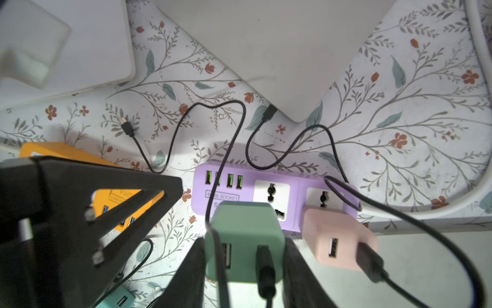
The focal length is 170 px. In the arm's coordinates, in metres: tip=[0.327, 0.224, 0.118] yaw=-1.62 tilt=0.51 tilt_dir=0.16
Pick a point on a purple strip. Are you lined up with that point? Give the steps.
Purple strip: pixel (297, 183)
Spot straight below the gripper: (244, 249)
Error right in the picture ≈ 0.042 m
Error up in the picture ≈ 0.024 m
Picture right, in the arm's axes = (cos(yaw), sin(yaw)) = (cos(-1.62), sin(-1.62)) = (-0.049, -0.999)
Picture up, in the arm's axes = (-sin(yaw), cos(yaw)) = (0.999, -0.049)
Move = error right × picture right + error up × picture up = 0.042 × (-0.049, -0.999) + 0.024 × (0.999, -0.049) = (0.022, -0.043) m
Goal = tip + move = (0.327, 0.224) + (0.022, -0.043) = (0.349, 0.181) m
Distance to move = √(0.022² + (-0.043)²) = 0.048 m
Lined up (within 0.02 m)? 0.048 ≥ 0.02, so no
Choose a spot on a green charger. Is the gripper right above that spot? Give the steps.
Green charger: pixel (245, 229)
Spot straight below the gripper: (244, 249)
Error right in the picture ≈ 0.001 m
Error up in the picture ≈ 0.014 m
Picture right, in the arm's axes = (cos(yaw), sin(yaw)) = (cos(-1.62), sin(-1.62)) = (-0.049, -0.999)
Picture up, in the arm's axes = (-sin(yaw), cos(yaw)) = (0.999, -0.049)
Move = error right × picture right + error up × picture up = 0.001 × (-0.049, -0.999) + 0.014 × (0.999, -0.049) = (0.014, -0.002) m
Goal = tip + move = (0.327, 0.224) + (0.014, -0.002) = (0.341, 0.222) m
Distance to move = √(0.014² + (-0.002)²) = 0.014 m
Lined up (within 0.02 m)? 0.014 < 0.02, so yes
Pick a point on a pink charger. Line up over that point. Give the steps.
Pink charger: pixel (338, 234)
Spot straight below the gripper: (244, 249)
Error right in the picture ≈ 0.062 m
Error up in the picture ≈ -0.002 m
Picture right, in the arm's axes = (cos(yaw), sin(yaw)) = (cos(-1.62), sin(-1.62)) = (-0.049, -0.999)
Picture up, in the arm's axes = (-sin(yaw), cos(yaw)) = (0.999, -0.049)
Move = error right × picture right + error up × picture up = 0.062 × (-0.049, -0.999) + (-0.002) × (0.999, -0.049) = (-0.005, -0.062) m
Goal = tip + move = (0.327, 0.224) + (-0.005, -0.062) = (0.322, 0.162) m
Distance to move = √((-0.005)² + (-0.062)²) = 0.062 m
Lined up to begin with (within 0.02 m)? 0.062 ≥ 0.02, so no
